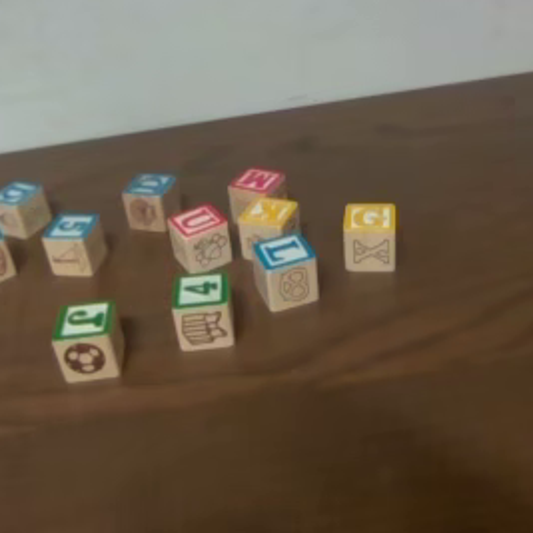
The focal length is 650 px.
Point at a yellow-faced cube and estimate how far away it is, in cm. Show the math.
Pixel: (372, 216)
Edge pixels: (370, 204), (370, 270)
Size in the image = 270 − 204 = 66 px
Actual size ≈ 4.0 cm
Depth = focal length × actual size / size in the image = 650 × 4.0 / 66 = 39.4 cm
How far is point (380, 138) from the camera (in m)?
0.547
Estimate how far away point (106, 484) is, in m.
0.290
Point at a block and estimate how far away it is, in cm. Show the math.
Pixel: (88, 344)
Edge pixels: (83, 306), (93, 379)
Size in the image = √((93 − 83)² + (379 − 306)²) = 74 px
Actual size ≈ 3.9 cm
Depth = focal length × actual size / size in the image = 650 × 3.9 / 74 = 34.3 cm
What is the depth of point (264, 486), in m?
0.278
